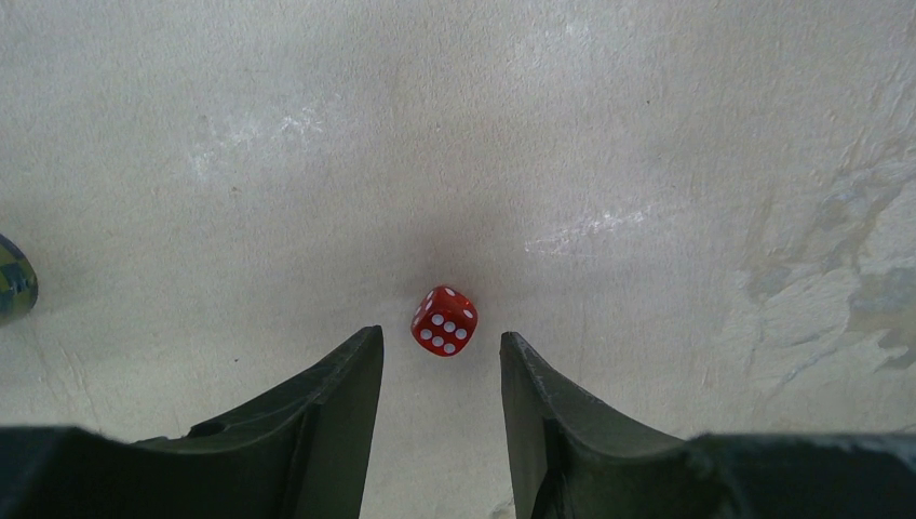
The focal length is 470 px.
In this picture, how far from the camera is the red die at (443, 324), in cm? about 15.5 centimetres
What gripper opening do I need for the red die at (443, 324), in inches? about 0.8 inches
